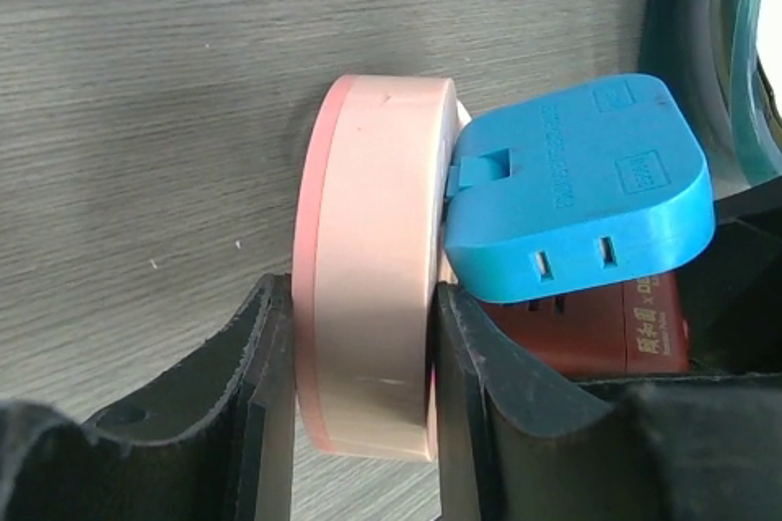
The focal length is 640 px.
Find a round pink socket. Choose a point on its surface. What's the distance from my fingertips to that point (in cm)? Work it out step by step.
Where the fingertips would meet: at (365, 297), depth ≈ 14.9 cm
Round pink socket: at (370, 264), depth ≈ 12.6 cm
Ahead = object depth - fingertip depth = 12.6 - 14.9 = -2.3 cm
Right of the fingertips ≈ 0.2 cm
Down from the fingertips ≈ -0.9 cm
Distance = √(ahead² + right² + down²) = √((-2.3)² + 0.2² + (-0.9)²) = 2.5 cm
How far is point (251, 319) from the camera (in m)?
0.115
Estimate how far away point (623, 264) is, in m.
0.127
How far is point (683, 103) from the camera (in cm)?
44.7
